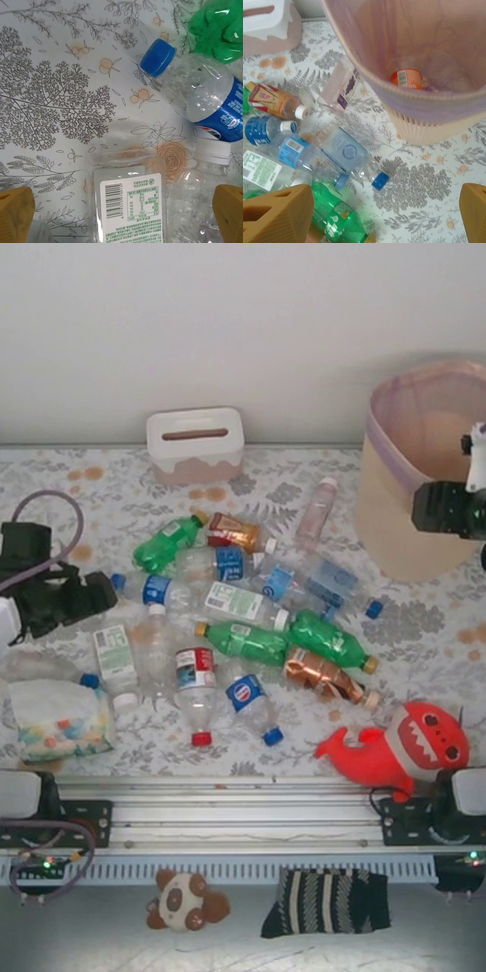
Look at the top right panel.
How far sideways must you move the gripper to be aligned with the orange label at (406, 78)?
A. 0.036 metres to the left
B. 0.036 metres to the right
B
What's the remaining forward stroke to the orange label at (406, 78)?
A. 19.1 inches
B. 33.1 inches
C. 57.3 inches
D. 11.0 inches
D
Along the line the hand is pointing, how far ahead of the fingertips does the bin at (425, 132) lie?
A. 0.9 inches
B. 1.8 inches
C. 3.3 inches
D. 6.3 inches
D
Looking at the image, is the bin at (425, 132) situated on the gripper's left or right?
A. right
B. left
A
